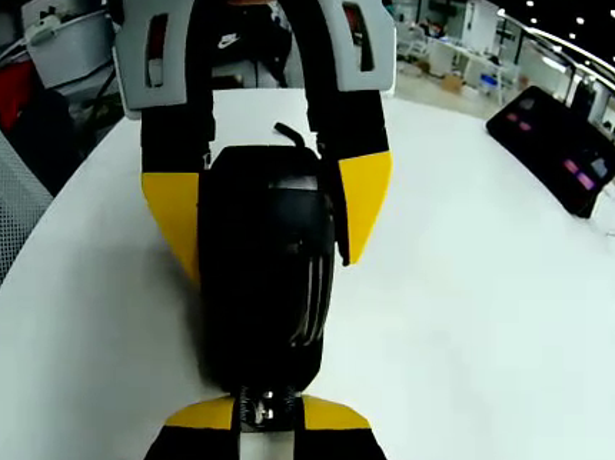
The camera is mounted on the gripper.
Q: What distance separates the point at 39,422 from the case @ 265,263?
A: 15 cm
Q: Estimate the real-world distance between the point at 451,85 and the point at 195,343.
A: 423 cm
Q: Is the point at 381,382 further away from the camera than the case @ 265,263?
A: yes
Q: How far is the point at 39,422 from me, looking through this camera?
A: 8 cm
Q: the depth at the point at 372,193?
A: 11 cm
